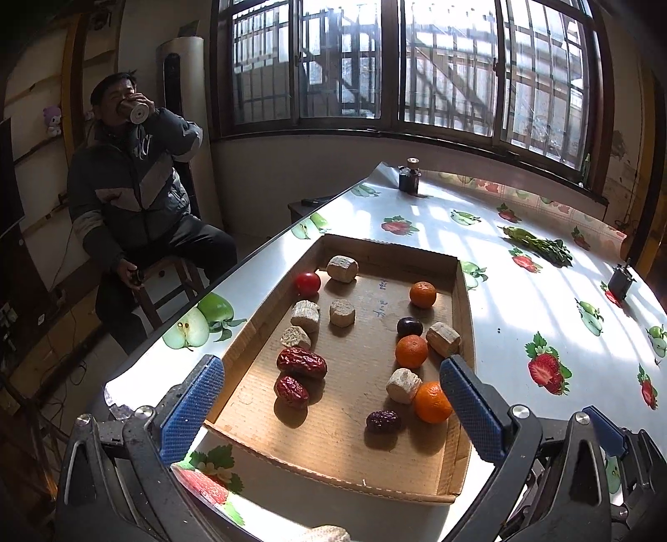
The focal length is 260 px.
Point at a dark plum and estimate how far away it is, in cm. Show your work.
Location: (409, 326)
Edge pixels: (396, 328), (422, 325)
Span in the image = sqrt((422 - 396)^2 + (328 - 325)^2) = 26 px
Actual span ≈ 2.7 cm
Depth = focal length * actual span / span in the image = 260 * 2.7 / 26 = 27.0 cm
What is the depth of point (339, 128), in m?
1.368
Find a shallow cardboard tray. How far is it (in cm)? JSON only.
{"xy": [415, 458], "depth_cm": 15.7}
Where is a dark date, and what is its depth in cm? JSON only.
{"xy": [384, 421], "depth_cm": 17.3}
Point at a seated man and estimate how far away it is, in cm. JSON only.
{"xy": [134, 209], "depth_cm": 70.4}
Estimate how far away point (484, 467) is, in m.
0.141
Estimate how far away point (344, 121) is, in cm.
134.2
